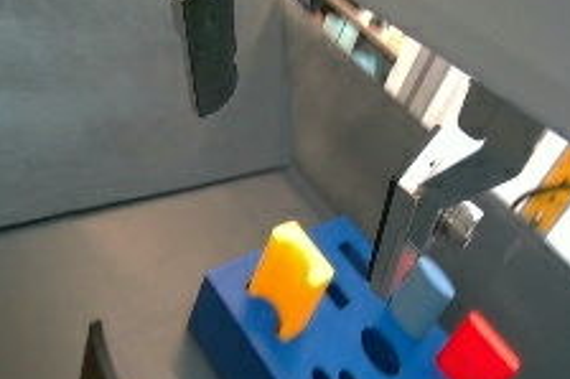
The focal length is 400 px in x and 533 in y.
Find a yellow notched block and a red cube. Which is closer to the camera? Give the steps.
Yellow notched block: at (291, 275), depth ≈ 31.8 cm
Red cube: at (477, 362), depth ≈ 36.6 cm
Depths: 31.8 < 36.6
Answer: yellow notched block
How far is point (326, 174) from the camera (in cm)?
59.2
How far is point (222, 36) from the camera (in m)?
0.151
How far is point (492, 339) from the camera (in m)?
0.361
